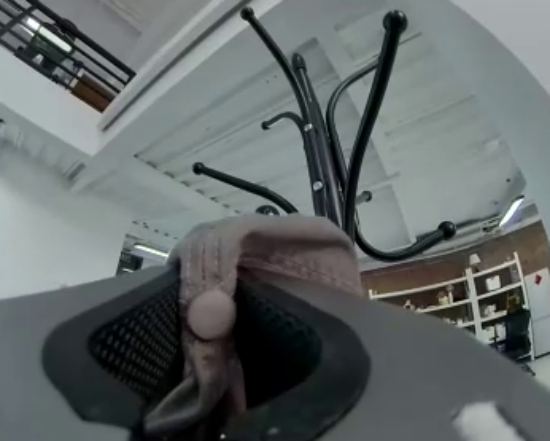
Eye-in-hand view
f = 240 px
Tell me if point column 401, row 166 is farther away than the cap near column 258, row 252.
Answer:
yes
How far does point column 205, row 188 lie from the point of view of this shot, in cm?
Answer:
263 centimetres
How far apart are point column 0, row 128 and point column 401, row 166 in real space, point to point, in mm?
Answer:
4205 millimetres
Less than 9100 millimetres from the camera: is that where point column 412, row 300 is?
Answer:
yes
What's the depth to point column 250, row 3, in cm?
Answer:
87 centimetres
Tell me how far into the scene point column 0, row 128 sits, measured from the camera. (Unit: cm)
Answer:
135 centimetres
